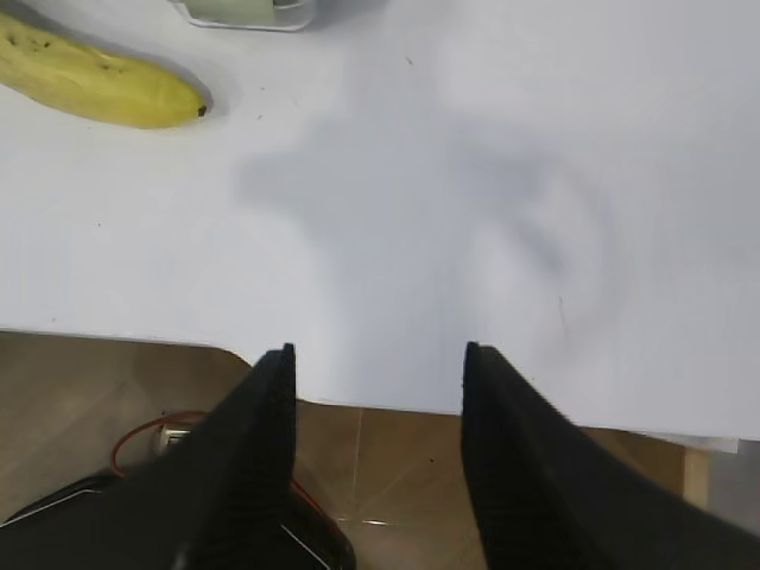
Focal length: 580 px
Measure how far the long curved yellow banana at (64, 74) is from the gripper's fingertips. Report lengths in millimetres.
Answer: About 271 millimetres.
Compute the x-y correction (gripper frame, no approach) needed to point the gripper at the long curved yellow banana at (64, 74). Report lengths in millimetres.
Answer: Left: 156 millimetres / up: 37 millimetres.
